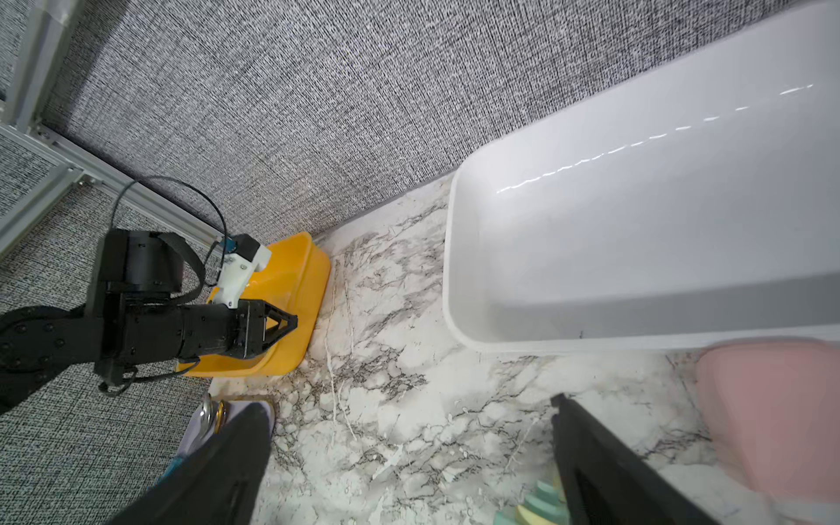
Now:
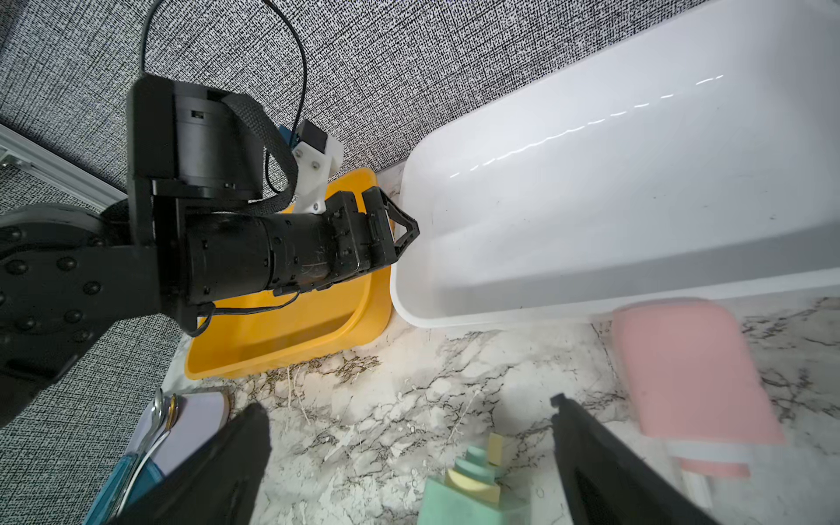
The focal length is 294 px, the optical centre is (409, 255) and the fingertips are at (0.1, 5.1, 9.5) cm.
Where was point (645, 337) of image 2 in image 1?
[739, 376]
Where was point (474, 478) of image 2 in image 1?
[546, 518]
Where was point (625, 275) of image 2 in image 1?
[701, 303]
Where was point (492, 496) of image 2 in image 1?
out of view
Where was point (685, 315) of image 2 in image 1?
[796, 357]
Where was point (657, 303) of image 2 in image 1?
[758, 342]
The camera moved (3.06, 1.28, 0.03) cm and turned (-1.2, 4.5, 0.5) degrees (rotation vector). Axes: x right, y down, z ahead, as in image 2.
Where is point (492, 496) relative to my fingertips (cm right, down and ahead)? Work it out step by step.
Match in image 1: out of view, so can't triangulate
Estimated depth ≈ 18.3 cm
Right of the camera ≈ 5.2 cm
Down from the camera ≈ 14.0 cm
Offset = (right, down, depth) - fingertips = (5.2, 14.0, 18.3) - (0.1, 5.1, 9.5) = (5.1, 8.9, 8.8) cm
Between the fingers? no
